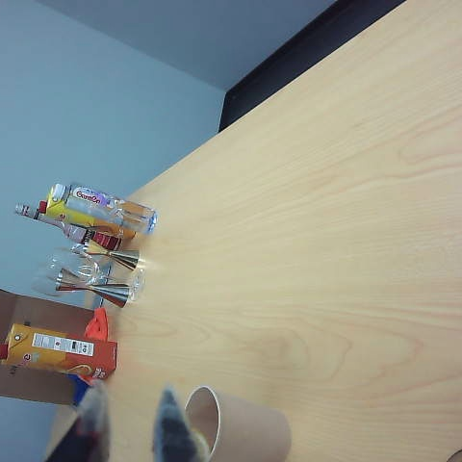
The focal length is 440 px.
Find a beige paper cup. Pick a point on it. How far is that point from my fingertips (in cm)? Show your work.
Where the fingertips would meet: pixel (134, 400), depth ≈ 9.6 cm
Beige paper cup: pixel (241, 430), depth ≈ 41.9 cm
Forward = object depth - fingertip depth = 41.9 - 9.6 = 32.3 cm
Right of the fingertips ≈ 7.2 cm
Down from the fingertips ≈ 15.4 cm
Distance = √(forward² + right² + down²) = √(32.3² + 7.2² + 15.4²) = 36.5 cm
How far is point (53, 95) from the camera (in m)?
2.089
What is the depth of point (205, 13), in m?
2.087
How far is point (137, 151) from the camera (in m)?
2.276
